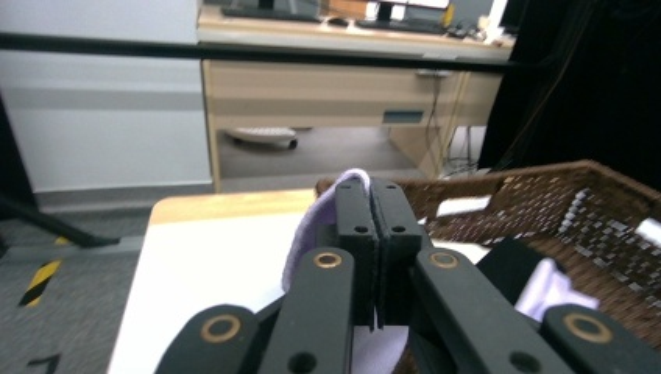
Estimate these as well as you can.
1. 2.3ft: is the surface at (307, 58) farther than that from the camera? Reply YES or NO.
YES
2. The surface at (370, 136) is less than 3.3ft from camera, true? Reply YES or NO.
NO
3. I want the one farther from the camera, the surface at (510, 53) or the surface at (106, 33).
The surface at (510, 53)
4. is the surface at (265, 248) further away than 0.7ft from cam
Reply YES or NO.
YES
